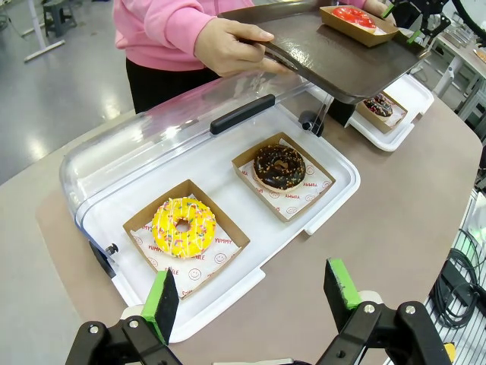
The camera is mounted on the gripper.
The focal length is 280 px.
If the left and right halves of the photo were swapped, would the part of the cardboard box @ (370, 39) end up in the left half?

Yes

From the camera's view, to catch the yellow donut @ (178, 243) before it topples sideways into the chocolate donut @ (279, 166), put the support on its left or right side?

Right

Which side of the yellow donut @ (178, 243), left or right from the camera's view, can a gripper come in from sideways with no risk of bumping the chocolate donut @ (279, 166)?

Left

